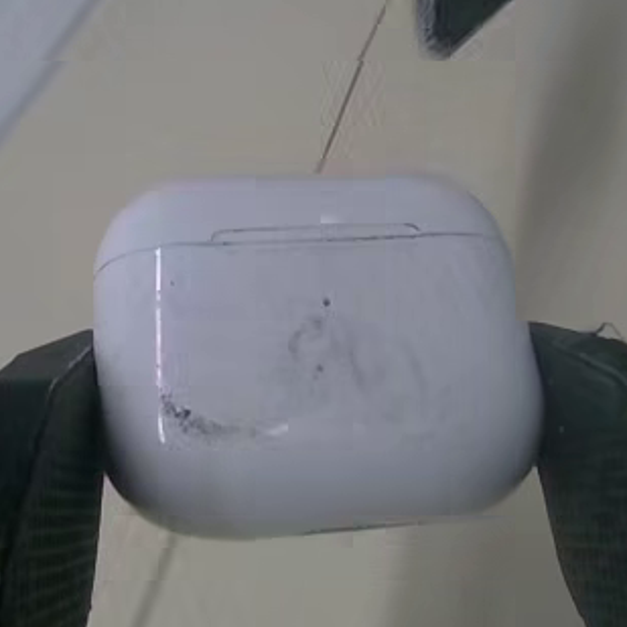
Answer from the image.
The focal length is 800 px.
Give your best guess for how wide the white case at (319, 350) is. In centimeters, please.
4.9 centimeters.

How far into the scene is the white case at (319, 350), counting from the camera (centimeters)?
8.3 centimeters.

